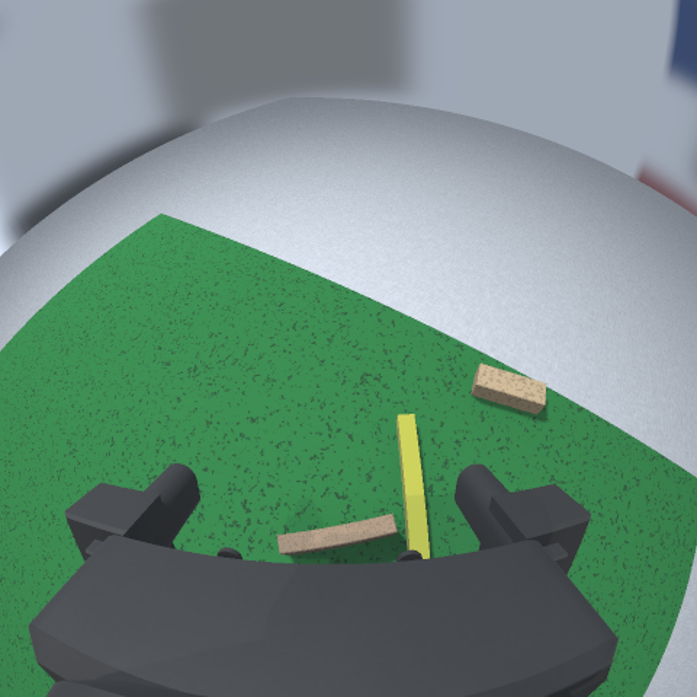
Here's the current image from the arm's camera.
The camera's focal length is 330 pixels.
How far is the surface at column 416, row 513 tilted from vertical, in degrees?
89 deg
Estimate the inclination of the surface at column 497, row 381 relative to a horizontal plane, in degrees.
1 deg
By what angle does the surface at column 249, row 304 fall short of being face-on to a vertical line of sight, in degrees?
0 deg
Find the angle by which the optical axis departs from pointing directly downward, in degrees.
37 deg
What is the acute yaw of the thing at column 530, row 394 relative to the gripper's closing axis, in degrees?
24 deg
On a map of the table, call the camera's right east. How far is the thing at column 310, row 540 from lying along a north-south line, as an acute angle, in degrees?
81 deg
